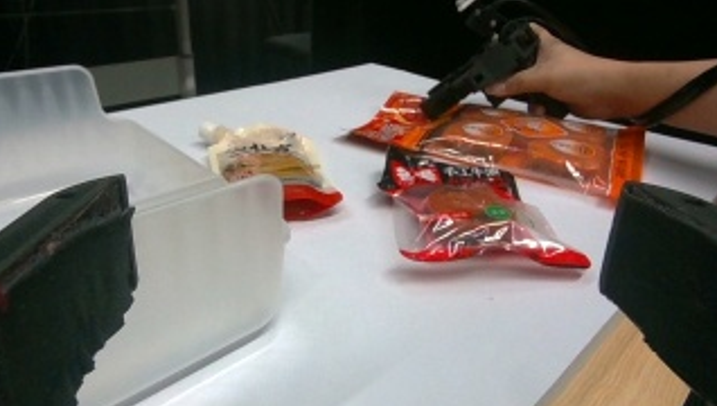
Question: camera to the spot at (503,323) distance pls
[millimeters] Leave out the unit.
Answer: 265

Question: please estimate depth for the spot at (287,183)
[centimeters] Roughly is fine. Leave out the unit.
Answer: 35

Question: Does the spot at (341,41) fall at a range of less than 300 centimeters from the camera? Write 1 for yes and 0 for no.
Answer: 1

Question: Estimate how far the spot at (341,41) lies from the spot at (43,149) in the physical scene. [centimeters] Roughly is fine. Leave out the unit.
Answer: 146

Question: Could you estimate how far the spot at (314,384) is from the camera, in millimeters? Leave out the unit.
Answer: 219

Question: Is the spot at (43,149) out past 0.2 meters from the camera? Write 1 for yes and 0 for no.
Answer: 1

